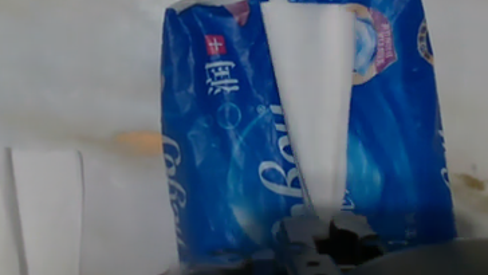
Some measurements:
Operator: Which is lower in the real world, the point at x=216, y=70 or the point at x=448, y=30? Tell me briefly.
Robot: The point at x=448, y=30 is lower.
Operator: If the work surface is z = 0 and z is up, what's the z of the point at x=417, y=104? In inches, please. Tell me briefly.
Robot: Its height is 1.4 inches.
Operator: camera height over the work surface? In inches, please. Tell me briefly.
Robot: It's 10.5 inches up.
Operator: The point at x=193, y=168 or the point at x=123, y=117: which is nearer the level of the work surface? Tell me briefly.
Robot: It's the point at x=123, y=117.
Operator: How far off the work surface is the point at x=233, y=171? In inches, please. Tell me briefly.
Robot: Its height is 1.5 inches.
